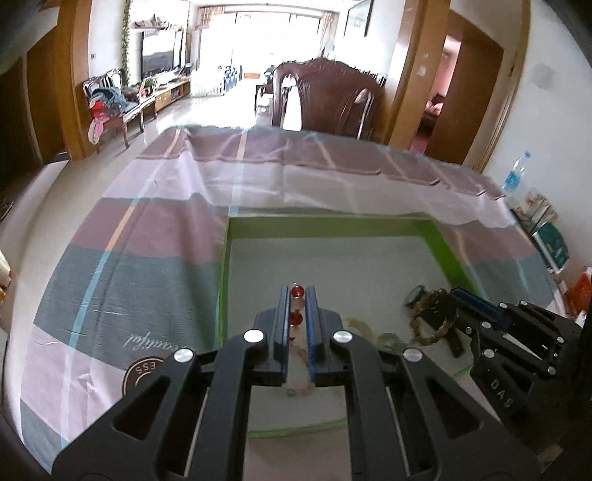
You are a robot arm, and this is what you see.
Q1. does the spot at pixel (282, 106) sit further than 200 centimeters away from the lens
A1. no

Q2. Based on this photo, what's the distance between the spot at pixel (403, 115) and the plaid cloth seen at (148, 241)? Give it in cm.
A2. 229.8 centimeters

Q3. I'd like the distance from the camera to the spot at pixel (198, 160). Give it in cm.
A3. 44.0 centimeters

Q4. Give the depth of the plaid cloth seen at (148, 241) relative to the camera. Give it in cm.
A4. 27.9 centimeters

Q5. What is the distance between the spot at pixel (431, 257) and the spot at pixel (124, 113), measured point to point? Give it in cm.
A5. 303.1 centimeters

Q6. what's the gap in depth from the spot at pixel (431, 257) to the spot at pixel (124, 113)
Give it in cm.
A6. 151.0 centimeters

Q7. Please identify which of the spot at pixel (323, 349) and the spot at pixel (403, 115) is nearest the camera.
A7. the spot at pixel (323, 349)

